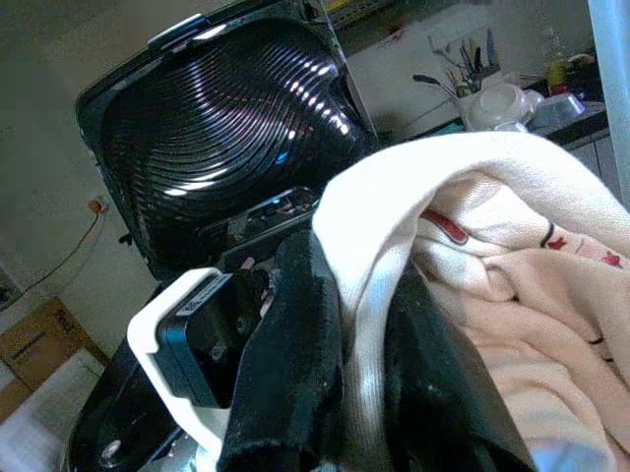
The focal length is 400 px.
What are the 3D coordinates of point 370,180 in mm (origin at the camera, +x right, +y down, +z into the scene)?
(12, -10, 80)

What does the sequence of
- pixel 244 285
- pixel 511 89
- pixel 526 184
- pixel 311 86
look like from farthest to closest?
1. pixel 511 89
2. pixel 311 86
3. pixel 244 285
4. pixel 526 184

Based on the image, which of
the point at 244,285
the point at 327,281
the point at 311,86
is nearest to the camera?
the point at 327,281

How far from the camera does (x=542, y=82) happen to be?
1246mm

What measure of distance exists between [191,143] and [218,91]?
0.310 ft

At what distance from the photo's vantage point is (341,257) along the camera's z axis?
0.07 metres

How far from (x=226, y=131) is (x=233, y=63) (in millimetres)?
107

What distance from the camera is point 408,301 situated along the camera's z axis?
65 mm

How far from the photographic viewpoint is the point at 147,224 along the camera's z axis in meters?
0.70

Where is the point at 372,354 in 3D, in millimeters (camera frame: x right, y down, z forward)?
(10, 20, 64)

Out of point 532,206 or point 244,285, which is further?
point 244,285

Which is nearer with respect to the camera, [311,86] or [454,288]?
[454,288]

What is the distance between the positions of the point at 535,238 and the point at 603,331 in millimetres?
24

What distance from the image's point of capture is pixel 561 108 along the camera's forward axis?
3.493 feet

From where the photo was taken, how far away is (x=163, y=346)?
13.2 cm

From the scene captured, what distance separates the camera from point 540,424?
79 mm

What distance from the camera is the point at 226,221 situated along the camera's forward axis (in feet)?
2.28

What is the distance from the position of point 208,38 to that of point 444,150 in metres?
0.64

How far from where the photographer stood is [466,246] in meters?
0.10

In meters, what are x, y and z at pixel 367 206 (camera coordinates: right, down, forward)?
(0.011, -0.004, 0.074)

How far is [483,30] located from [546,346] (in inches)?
57.32
